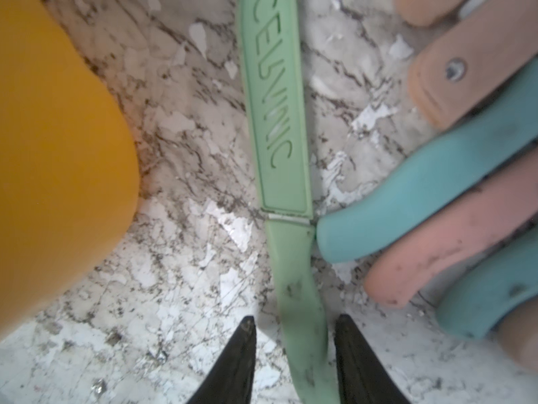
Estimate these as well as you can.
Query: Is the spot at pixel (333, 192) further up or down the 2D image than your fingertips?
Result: Up
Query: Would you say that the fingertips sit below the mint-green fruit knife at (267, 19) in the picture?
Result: Yes
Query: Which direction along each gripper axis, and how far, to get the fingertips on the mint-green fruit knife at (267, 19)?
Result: 0.8 cm to the left; 10.3 cm up; 2.0 cm forward
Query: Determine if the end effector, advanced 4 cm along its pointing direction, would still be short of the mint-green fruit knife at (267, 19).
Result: No
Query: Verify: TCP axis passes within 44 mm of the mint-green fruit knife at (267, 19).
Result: No
